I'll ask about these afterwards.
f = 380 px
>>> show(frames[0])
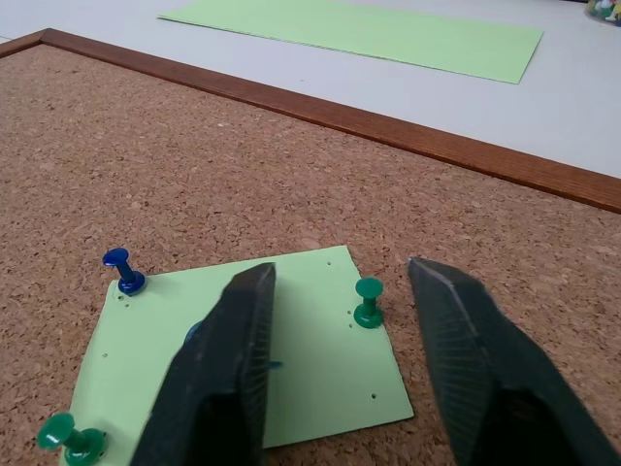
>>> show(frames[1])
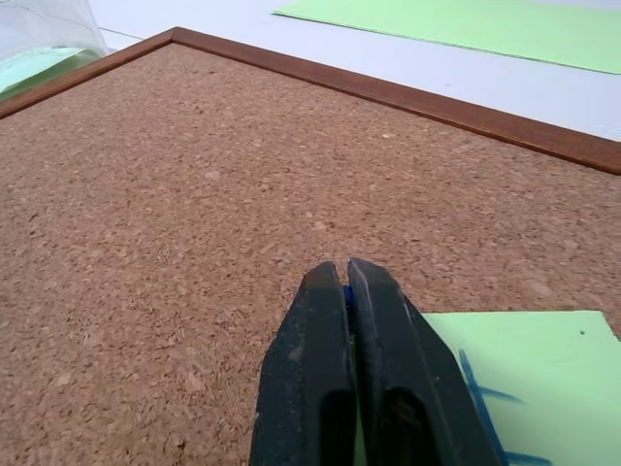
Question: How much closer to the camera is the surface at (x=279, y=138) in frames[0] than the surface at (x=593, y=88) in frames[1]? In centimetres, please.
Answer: 3.2cm

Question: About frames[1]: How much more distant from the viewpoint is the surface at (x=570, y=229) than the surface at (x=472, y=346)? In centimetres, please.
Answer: 2.4cm

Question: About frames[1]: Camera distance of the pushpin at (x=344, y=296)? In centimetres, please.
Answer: 8.3cm

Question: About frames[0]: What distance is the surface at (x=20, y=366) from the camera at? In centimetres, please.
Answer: 9.8cm

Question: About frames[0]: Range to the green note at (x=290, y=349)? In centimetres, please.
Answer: 9.8cm

